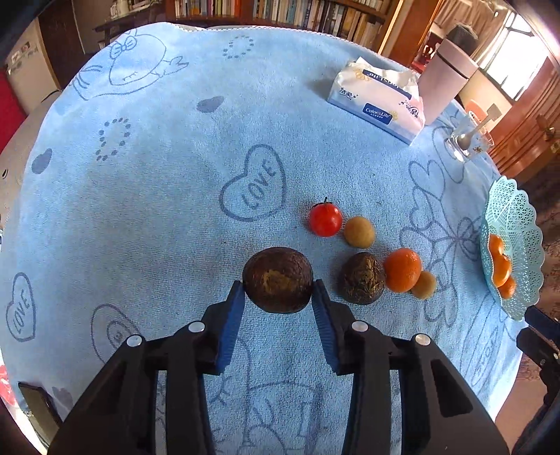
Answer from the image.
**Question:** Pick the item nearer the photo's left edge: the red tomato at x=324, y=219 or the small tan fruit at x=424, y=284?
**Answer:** the red tomato

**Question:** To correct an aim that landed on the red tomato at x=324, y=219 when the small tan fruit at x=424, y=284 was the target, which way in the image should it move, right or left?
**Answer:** right

